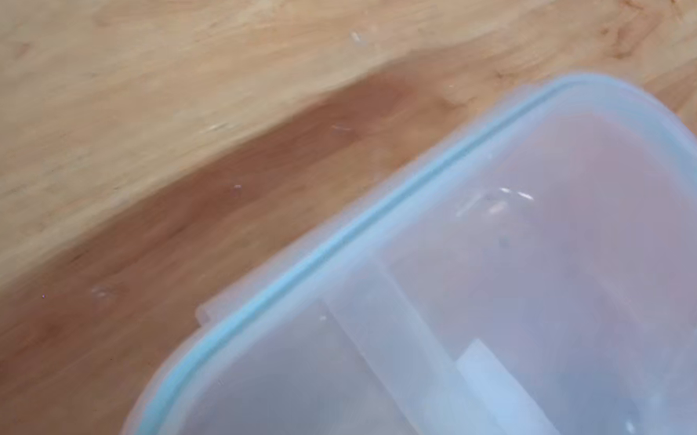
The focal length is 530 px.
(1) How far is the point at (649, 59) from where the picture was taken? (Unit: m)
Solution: 0.309
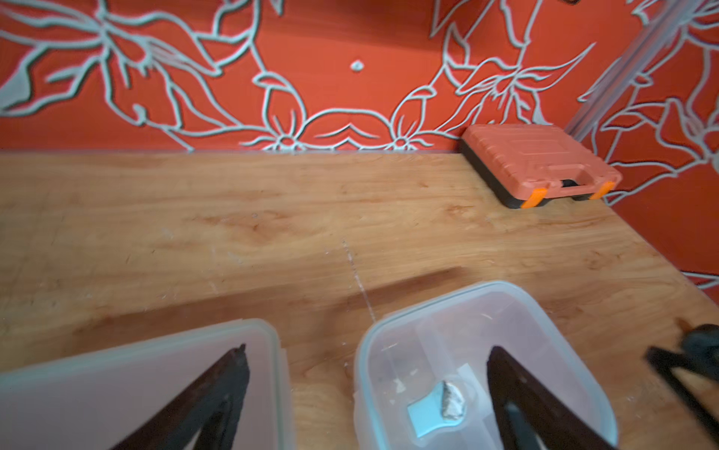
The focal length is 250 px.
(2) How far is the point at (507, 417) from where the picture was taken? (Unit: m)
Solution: 0.082
